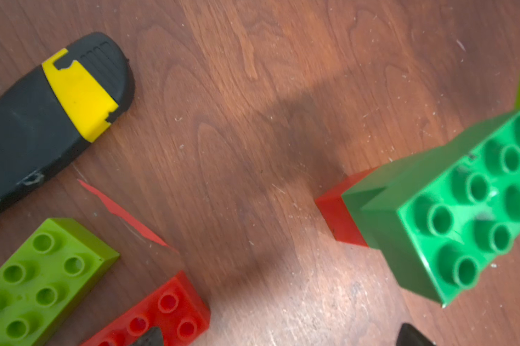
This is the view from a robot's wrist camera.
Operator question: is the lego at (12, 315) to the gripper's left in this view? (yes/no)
yes
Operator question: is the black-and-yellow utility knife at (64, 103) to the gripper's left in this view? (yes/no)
yes
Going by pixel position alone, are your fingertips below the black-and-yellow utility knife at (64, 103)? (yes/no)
yes
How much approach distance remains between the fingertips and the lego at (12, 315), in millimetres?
approximately 11 millimetres
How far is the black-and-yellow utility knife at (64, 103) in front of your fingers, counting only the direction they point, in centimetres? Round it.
approximately 6 centimetres
